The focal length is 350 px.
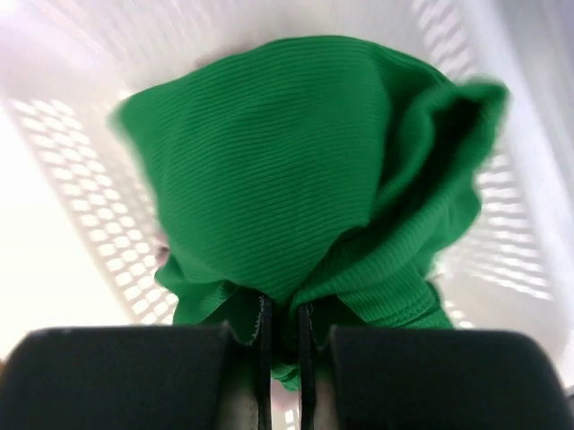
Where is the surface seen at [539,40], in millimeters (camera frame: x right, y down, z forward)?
(207, -148, 289)

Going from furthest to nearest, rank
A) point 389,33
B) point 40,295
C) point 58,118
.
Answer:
point 40,295
point 389,33
point 58,118

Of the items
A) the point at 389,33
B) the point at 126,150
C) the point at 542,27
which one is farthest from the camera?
the point at 542,27

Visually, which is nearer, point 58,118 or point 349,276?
point 349,276

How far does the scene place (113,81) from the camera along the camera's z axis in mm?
257

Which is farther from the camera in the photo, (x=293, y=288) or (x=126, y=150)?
(x=126, y=150)

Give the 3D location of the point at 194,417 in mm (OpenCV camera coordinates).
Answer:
(-9, 19, 34)

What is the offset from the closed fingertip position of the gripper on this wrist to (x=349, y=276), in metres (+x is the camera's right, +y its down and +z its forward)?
(0.017, -0.004, -0.056)

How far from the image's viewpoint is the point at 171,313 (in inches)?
9.57

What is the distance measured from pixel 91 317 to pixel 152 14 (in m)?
0.26

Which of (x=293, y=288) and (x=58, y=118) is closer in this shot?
(x=293, y=288)

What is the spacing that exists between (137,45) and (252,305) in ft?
0.77

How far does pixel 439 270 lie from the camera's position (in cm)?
30.1

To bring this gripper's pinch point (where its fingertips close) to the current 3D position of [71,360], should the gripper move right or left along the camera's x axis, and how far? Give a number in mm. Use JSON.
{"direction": "left", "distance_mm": 19}

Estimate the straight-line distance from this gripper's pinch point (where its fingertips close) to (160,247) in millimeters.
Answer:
138

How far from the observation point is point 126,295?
0.705ft

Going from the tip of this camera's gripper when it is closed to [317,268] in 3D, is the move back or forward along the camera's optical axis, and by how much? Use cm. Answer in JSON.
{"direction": "back", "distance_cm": 5.4}

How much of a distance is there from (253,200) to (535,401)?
0.236 feet

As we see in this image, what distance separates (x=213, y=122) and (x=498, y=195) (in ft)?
0.63

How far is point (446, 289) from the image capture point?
303 millimetres

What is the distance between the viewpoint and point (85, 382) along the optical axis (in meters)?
0.03

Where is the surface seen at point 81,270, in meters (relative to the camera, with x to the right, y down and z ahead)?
(-0.184, 0.046, 0.306)

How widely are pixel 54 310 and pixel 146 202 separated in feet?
0.50

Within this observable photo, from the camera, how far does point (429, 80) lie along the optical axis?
0.12m

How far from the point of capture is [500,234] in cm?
23.3

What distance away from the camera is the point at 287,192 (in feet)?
0.30
